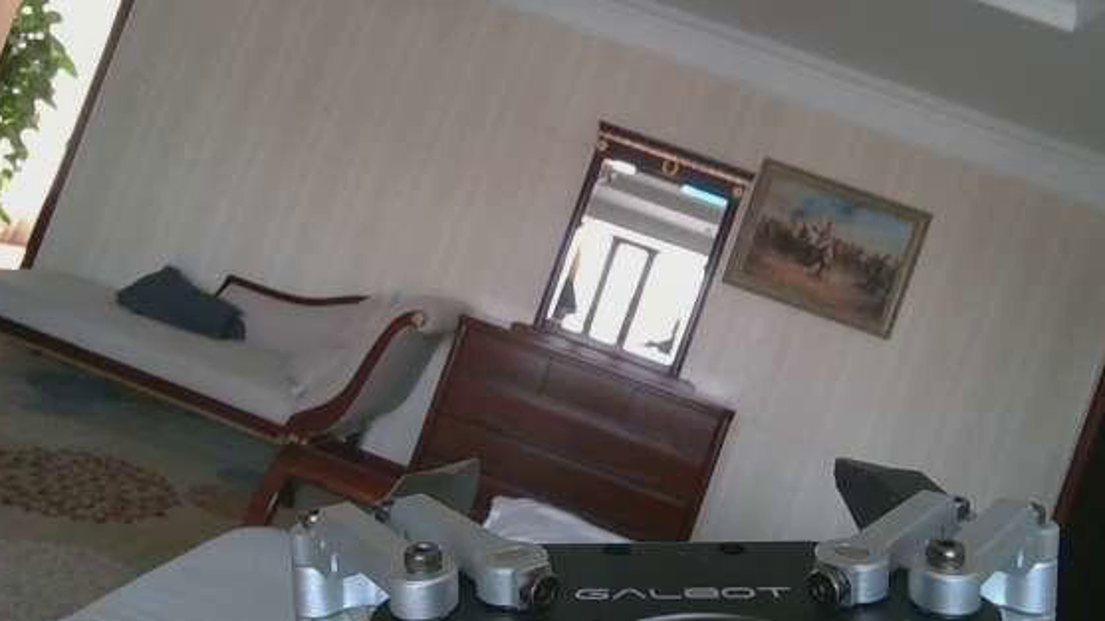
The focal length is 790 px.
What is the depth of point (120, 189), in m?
3.586
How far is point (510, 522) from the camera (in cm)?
154.5
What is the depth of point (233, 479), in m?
2.767
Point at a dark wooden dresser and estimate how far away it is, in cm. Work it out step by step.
Location: (576, 427)
Edge pixels: (434, 390), (704, 489)
Size in pixels = √((704 - 434)² + (489 - 390)²) = 288 px
Real size ≈ 112.7 cm
Depth = focal length · real size / size in pixels = 790 · 112.7 / 288 = 309.1 cm
